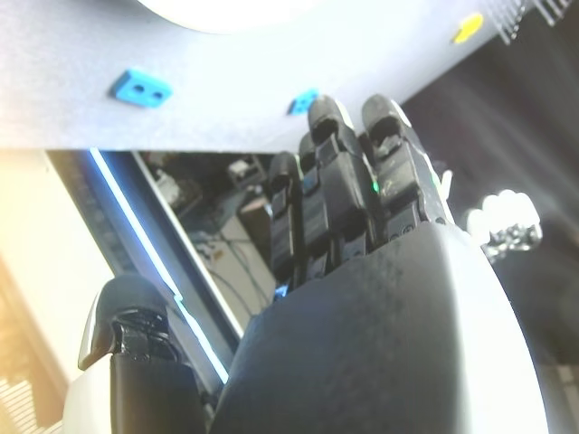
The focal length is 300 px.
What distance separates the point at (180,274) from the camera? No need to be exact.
Roughly 54 cm.
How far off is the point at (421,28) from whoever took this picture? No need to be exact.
Roughly 44 cm.
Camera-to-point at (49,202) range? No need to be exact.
Roughly 45 cm.
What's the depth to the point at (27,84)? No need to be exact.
Roughly 19 cm.
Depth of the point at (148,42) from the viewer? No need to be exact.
Roughly 22 cm.
